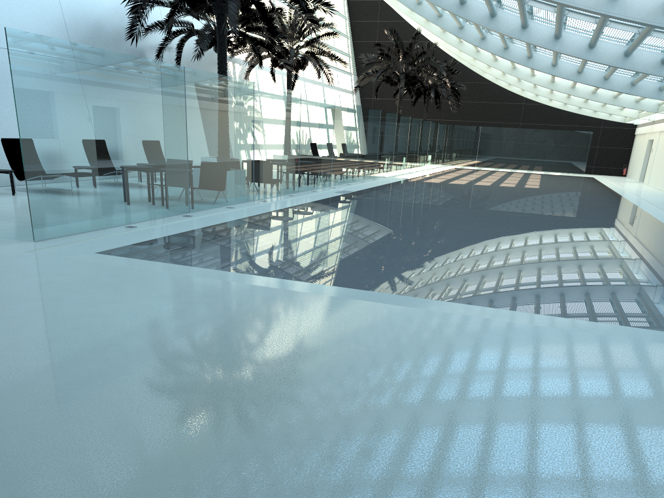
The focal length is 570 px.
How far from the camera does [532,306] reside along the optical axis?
6328 mm

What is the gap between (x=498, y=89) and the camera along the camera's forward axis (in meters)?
41.4

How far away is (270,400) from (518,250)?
722cm

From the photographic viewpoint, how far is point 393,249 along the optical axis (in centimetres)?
929

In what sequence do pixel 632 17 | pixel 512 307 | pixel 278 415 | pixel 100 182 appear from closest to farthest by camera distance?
pixel 278 415
pixel 512 307
pixel 100 182
pixel 632 17

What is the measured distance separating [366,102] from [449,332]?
41.0 m

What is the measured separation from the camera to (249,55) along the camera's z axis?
24939 mm

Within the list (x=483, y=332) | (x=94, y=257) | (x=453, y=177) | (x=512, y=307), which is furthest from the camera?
(x=453, y=177)

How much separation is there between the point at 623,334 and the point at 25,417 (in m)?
5.08

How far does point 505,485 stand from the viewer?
2729 mm

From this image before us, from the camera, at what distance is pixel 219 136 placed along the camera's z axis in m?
12.7

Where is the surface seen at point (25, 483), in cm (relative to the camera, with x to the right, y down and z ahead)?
(-145, 110, 254)

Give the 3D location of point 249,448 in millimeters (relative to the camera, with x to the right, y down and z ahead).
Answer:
(-448, 1072, 2965)

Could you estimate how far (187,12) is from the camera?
61.5 ft

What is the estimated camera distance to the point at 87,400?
3431mm

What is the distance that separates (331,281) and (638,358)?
3.48 m

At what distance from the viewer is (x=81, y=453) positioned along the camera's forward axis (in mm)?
2822

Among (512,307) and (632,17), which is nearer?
(512,307)

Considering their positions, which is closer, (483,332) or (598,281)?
(483,332)

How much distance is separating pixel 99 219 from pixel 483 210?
32.7 feet

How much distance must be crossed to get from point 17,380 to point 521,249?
27.1 feet

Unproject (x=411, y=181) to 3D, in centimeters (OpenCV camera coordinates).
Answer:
(334, -277, 2495)

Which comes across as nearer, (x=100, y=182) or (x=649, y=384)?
(x=649, y=384)
